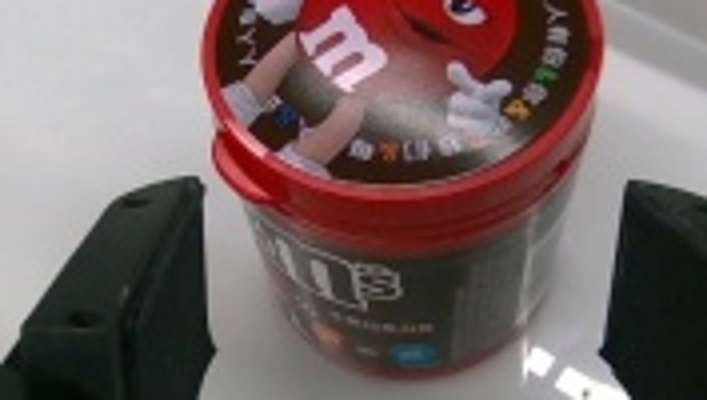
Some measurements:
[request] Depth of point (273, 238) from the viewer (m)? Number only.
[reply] 0.147
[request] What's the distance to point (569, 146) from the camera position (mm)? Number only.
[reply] 133
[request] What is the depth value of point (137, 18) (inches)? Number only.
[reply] 9.6
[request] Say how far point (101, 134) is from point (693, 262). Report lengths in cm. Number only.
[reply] 17.2
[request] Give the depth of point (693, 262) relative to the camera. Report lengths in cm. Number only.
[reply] 8.7
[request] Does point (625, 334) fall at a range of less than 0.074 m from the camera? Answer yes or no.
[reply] No.
